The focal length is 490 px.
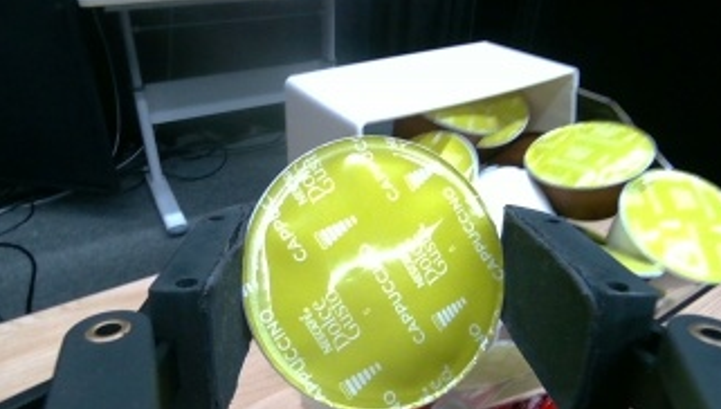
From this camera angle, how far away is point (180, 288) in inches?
2.67

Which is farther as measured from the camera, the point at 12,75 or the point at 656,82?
the point at 12,75

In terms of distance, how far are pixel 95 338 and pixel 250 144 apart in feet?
7.06

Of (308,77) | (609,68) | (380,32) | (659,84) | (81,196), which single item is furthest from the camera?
(380,32)

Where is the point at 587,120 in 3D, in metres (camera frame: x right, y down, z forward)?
(0.116, -0.043, 0.258)

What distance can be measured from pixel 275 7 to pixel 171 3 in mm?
652

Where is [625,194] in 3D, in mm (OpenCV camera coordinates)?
(111, -4, 210)

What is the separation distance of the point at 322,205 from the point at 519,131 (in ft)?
0.68

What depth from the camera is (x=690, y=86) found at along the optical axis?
3.765ft

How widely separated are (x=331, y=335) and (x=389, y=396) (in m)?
0.01

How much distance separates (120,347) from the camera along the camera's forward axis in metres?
0.06

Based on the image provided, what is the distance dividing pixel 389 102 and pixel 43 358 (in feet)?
1.20

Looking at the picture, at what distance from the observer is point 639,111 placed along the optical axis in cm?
127.1

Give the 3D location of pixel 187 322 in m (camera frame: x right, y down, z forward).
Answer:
(-0.025, 0.017, 0.068)

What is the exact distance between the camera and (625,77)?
128.2cm

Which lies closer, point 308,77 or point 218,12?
point 308,77

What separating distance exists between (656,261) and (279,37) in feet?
6.12

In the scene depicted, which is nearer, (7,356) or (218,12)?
(7,356)

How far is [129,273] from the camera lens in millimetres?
1399

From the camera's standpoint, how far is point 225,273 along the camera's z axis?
0.249 feet

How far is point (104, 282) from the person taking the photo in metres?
1.36

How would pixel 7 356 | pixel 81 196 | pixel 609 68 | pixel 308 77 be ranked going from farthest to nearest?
pixel 81 196, pixel 609 68, pixel 7 356, pixel 308 77

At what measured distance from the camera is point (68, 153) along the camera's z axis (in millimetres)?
1484
